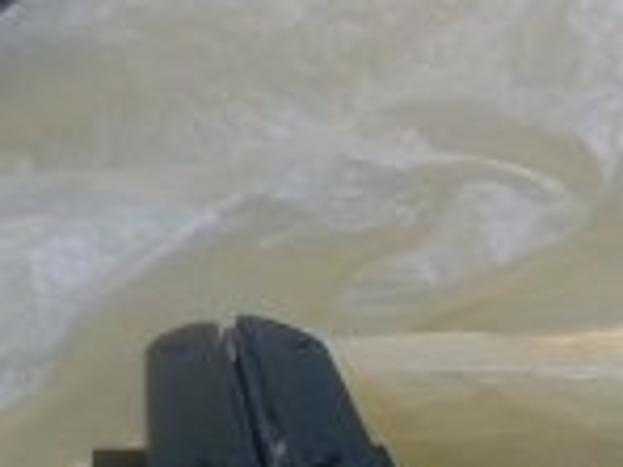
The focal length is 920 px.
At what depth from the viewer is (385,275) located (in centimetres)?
17.2

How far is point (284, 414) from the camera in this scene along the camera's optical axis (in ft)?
0.290

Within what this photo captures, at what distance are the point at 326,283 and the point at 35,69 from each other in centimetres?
8.6

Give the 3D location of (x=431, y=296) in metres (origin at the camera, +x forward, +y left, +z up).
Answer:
(0.170, -0.021, -0.012)

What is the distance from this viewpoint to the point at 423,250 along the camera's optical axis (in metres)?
0.174

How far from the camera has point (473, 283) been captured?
0.559ft

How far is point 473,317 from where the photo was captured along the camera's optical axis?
0.551 feet

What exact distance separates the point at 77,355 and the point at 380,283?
0.057m

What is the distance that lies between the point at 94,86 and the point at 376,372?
102 millimetres

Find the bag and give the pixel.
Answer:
(427,183)

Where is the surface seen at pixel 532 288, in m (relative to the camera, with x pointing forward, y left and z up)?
(0.171, -0.038, -0.010)

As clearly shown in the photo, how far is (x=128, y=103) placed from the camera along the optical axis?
0.664 ft

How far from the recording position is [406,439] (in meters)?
0.138

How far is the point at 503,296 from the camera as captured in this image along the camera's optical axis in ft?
0.557

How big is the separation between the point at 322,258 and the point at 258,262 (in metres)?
0.012
